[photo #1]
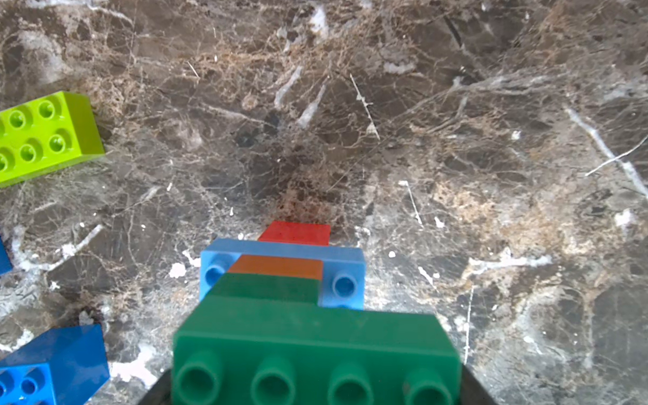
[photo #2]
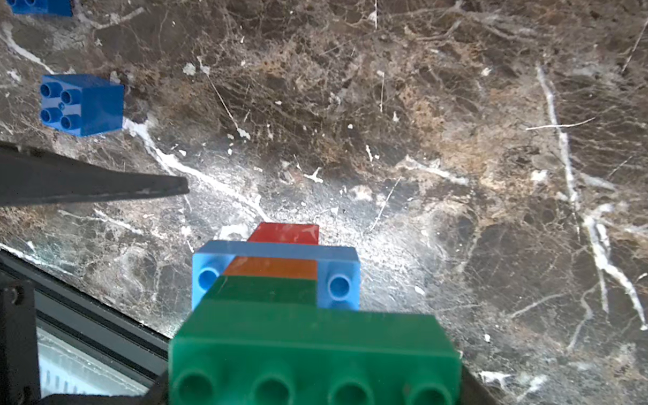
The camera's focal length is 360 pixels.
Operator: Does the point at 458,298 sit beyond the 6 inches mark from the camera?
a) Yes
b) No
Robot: a) Yes
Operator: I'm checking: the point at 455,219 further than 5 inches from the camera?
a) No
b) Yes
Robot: b) Yes
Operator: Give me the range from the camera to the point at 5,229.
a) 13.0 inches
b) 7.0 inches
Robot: a) 13.0 inches
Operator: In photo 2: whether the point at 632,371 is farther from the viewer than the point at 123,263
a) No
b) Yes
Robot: a) No
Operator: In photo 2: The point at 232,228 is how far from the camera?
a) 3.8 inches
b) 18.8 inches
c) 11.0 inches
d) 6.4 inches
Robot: c) 11.0 inches
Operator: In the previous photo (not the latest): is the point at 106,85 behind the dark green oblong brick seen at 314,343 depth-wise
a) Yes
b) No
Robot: a) Yes
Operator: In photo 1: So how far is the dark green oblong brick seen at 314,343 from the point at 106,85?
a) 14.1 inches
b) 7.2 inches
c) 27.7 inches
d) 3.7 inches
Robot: b) 7.2 inches
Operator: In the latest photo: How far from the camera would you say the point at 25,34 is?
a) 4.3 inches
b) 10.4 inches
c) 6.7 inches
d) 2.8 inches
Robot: b) 10.4 inches
